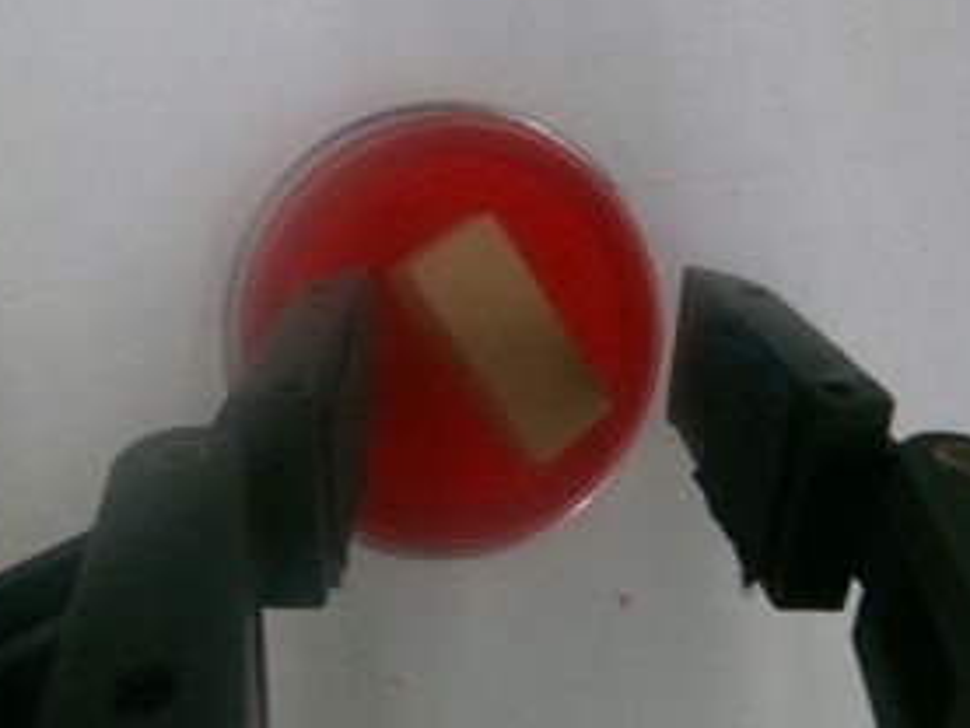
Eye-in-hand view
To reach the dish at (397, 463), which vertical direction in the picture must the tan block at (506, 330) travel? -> Down.
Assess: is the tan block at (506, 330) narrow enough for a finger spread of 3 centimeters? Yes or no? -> Yes.
